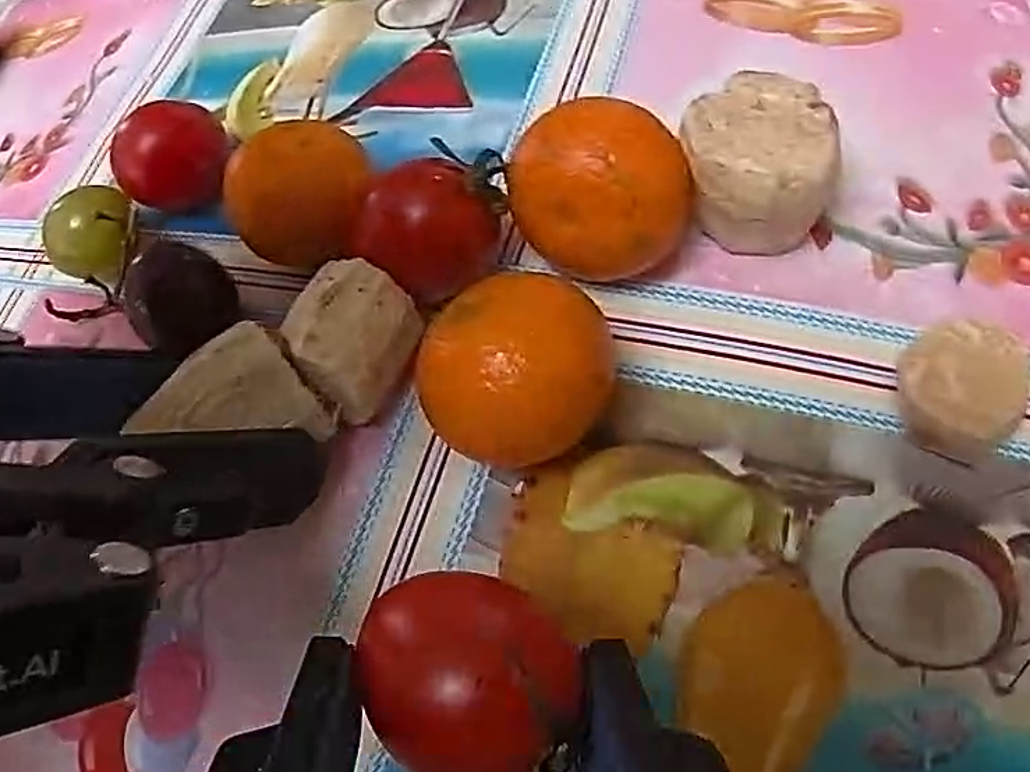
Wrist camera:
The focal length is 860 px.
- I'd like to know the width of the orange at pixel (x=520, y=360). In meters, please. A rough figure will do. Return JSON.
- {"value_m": 0.03}
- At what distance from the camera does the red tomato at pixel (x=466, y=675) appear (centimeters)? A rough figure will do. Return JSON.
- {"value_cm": 10}
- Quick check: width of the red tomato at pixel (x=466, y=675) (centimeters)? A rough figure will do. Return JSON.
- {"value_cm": 3}
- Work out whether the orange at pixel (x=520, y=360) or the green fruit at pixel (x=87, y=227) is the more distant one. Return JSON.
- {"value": "green fruit"}
